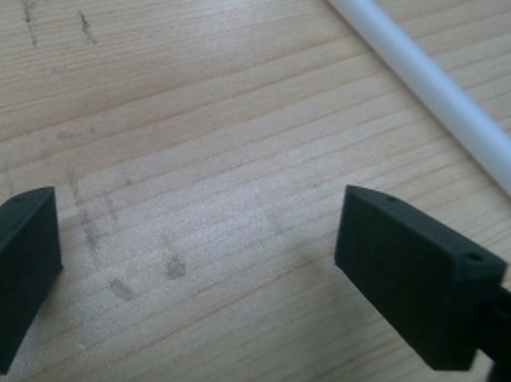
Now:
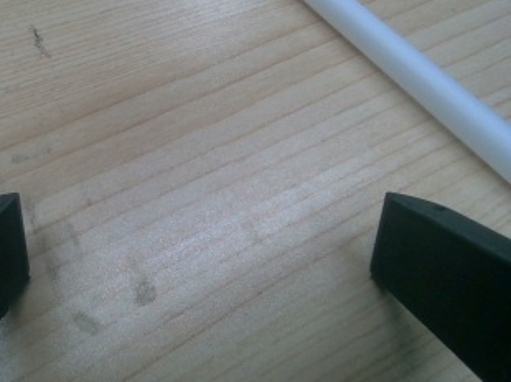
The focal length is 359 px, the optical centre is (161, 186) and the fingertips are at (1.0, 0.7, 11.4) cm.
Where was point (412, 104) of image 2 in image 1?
[433, 120]
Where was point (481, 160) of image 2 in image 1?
[490, 177]
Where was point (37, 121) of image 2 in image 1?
[82, 102]
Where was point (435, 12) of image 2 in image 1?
[460, 37]
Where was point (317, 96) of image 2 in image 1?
[344, 105]
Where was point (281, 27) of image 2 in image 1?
[314, 37]
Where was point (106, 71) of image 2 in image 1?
[149, 62]
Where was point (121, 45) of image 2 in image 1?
[163, 39]
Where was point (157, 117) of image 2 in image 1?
[195, 110]
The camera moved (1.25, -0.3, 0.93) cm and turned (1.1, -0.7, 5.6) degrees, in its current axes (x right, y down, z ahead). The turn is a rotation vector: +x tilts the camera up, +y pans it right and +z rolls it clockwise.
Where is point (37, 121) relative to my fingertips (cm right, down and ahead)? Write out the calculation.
In image 1: (82, 102)
Lens distortion: small
Without the rotation = (82, 102) rotated by (-1.1, 0.7, -5.6) degrees = (79, 117)
Shift in x = 79 − 37 = 42 px
Pixels from centre = 79 − 161 = -82 px
Depth = (focal length × move right − pixels from centre × move ahead) ÷ shift = (359 × 1.25 − (-82) × 0.93) ÷ 42 = (448.75 − (-76.26)) ÷ 42 = 525.01 ÷ 42 = 12.5 cm
Right of the camera = (x − centre x) × depth ÷ focal length = (37 − 161) × 12.5 ÷ 359 = -4.3 cm
Down from the camera = (y − centre y) × depth ÷ focal length = (121 − 186) × 12.5 ÷ 359 = -2.3 cm
Offset = (right, down, depth) − fingertips = (-4.3, -2.3, 12.5) − (1.0, 0.7, 11.4) = (-5.3, -3.0, 1.1) cm
Between the fingers? no
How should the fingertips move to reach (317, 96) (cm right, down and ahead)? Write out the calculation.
In image 1: (344, 105)
Lens distortion: small
Without the rotation = (344, 105) rotated by (-1.1, 0.7, -5.6) degrees = (340, 94)
Shift in x = 340 − 317 = 23 px
Pixels from centre = 340 − 161 = 179 px
Depth = (focal length × move right − pixels from centre × move ahead) ÷ shift = (359 × 1.25 − 179 × 0.93) ÷ 23 = (448.75 − 166.47) ÷ 23 = 282.28 ÷ 23 = 12.3 cm
Right of the camera = (x − centre x) × depth ÷ focal length = (317 − 161) × 12.3 ÷ 359 = 5.3 cm
Down from the camera = (y − centre y) × depth ÷ focal length = (96 − 186) × 12.3 ÷ 359 = -3.1 cm
Offset = (right, down, depth) − fingertips = (5.3, -3.1, 12.3) − (1.0, 0.7, 11.4) = (4.3, -3.8, 0.9) cm
Between the fingers? no
